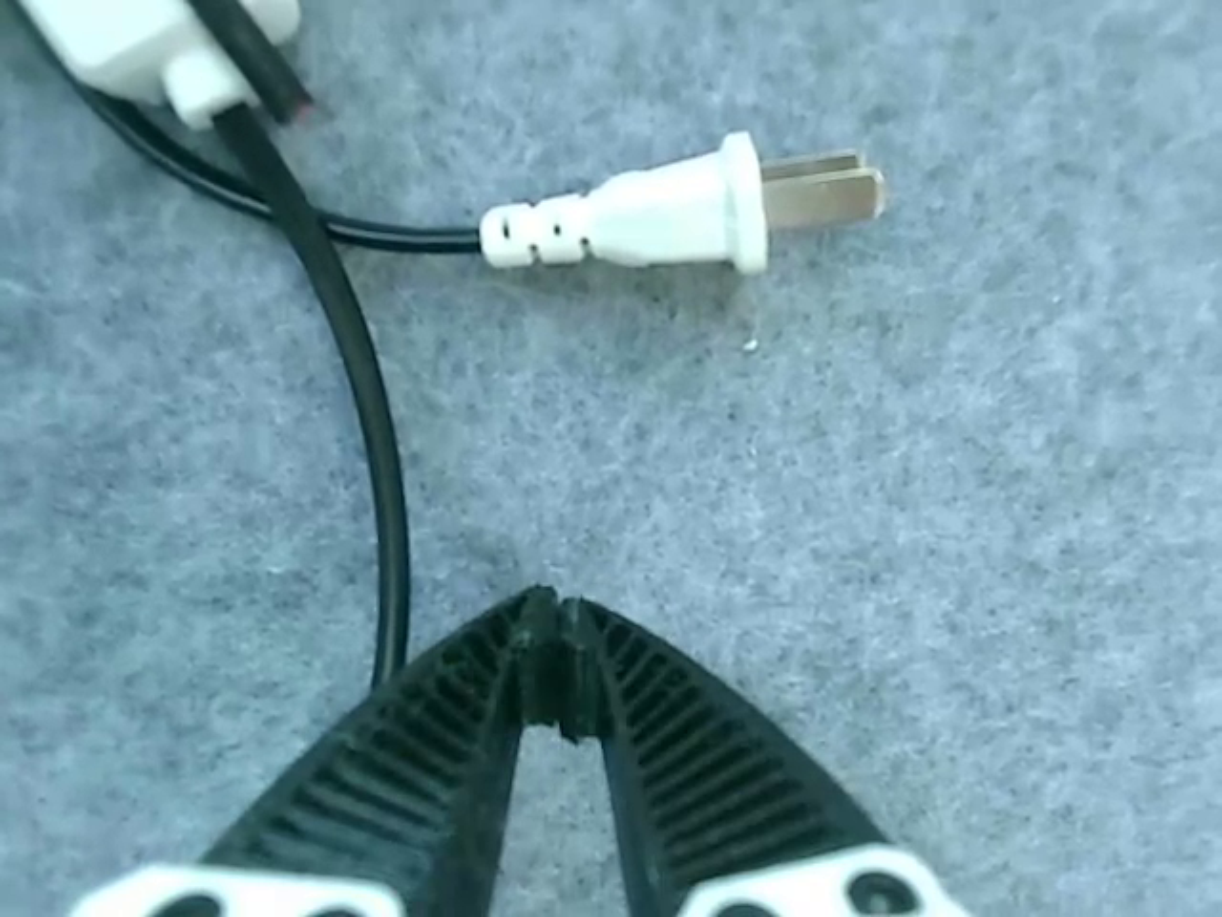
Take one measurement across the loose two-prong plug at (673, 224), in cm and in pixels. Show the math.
Real size ≈ 4.7 cm
Edges: (545, 265), (866, 164)
Size in pixels = √((866 − 545)² + (265 − 164)²) = 337 px
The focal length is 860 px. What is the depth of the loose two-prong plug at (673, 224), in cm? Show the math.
Depth = focal length × real size / size in pixels = 860 × 4.7 / 337 = 12.0 cm
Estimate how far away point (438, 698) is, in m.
0.099
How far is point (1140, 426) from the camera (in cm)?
14.0
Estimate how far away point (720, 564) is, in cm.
14.3
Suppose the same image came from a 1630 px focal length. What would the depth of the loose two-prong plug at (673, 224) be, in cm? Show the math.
Depth = focal length × real size / size in pixels = 1630 × 4.7 / 337 = 22.7 cm
